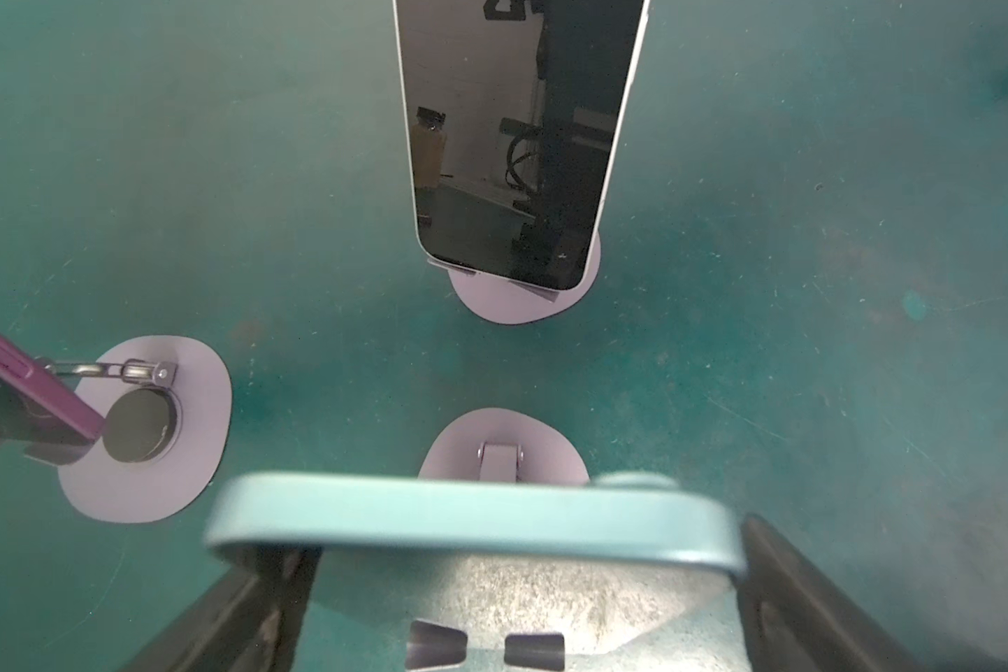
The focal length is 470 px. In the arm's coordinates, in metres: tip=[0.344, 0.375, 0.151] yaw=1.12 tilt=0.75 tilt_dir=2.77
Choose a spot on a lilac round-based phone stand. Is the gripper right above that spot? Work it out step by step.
Lilac round-based phone stand: at (503, 445)
Where the gripper would land: (536, 479)
Error right in the image ≈ -0.016 m
Error up in the image ≈ 0.015 m
Image right, in the arm's axes = (cos(yaw), sin(yaw)) = (cos(1.12), sin(1.12)) = (0.436, 0.900)
Image up, in the arm's axes = (-sin(yaw), cos(yaw)) = (-0.900, 0.436)
Move = error right × image right + error up × image up = -0.016 × (0.436, 0.900) + 0.015 × (-0.900, 0.436) = (-0.020, -0.008) m
Goal = tip + move = (0.344, 0.375) + (-0.020, -0.008) = (0.324, 0.367) m
Distance to move = √((-0.020)² + (-0.008)²) = 0.022 m
Lined up (within 0.02 m)? 0.022 ≥ 0.02, so no
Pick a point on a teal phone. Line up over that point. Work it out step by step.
Teal phone: at (475, 518)
Where the gripper would land: (536, 479)
Error right in the image ≈ -0.003 m
Error up in the image ≈ 0.012 m (measured parallel to the ground, though from here the point appears below the landing spot)
Image right, in the arm's axes = (cos(yaw), sin(yaw)) = (cos(1.12), sin(1.12)) = (0.436, 0.900)
Image up, in the arm's axes = (-sin(yaw), cos(yaw)) = (-0.900, 0.436)
Move = error right × image right + error up × image up = -0.003 × (0.436, 0.900) + 0.012 × (-0.900, 0.436) = (-0.012, 0.003) m
Goal = tip + move = (0.344, 0.375) + (-0.012, 0.003) = (0.332, 0.378) m
Distance to move = √((-0.012)² + 0.003²) = 0.012 m
Lined up already (within 0.02 m)? 0.012 < 0.02, so yes
